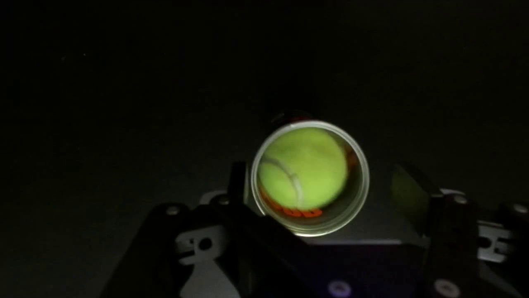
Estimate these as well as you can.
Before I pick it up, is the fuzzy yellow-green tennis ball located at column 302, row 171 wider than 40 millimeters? Yes
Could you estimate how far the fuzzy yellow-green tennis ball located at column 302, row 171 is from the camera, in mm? 201
